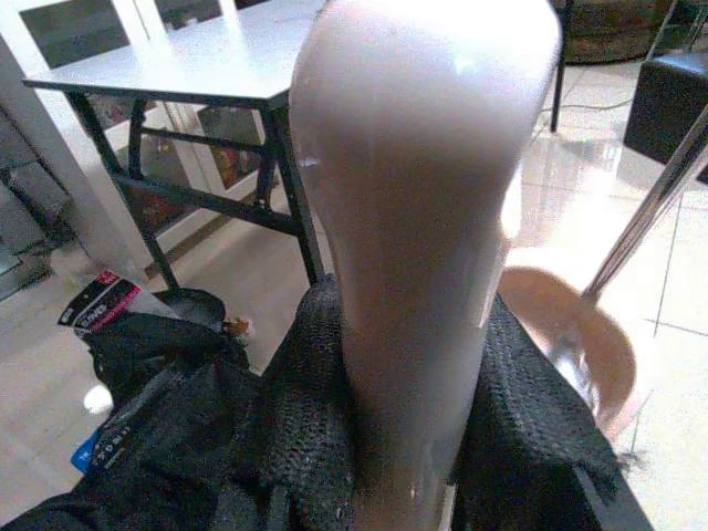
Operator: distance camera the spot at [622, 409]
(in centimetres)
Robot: 47.6 cm
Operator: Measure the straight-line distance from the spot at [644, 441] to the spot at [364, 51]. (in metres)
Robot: 0.977 m
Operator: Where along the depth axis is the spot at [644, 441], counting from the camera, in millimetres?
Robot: 813 mm
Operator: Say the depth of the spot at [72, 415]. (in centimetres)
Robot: 106.2 cm
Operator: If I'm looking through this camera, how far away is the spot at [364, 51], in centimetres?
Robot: 6.0 cm
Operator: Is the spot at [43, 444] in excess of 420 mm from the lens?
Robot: yep
